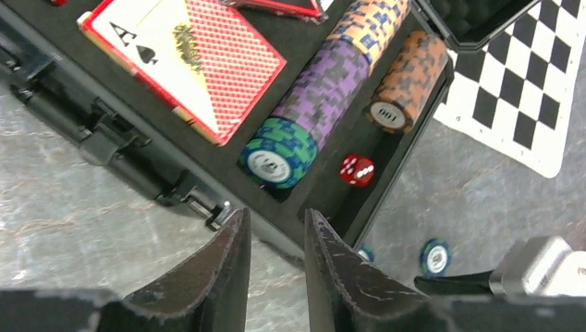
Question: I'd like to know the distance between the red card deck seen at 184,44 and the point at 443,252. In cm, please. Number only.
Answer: 32

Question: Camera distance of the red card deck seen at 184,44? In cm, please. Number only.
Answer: 21

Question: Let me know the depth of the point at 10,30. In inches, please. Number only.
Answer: 7

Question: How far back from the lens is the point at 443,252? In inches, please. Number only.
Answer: 16

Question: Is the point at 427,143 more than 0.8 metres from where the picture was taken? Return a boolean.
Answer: false

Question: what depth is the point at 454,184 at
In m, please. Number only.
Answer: 0.41

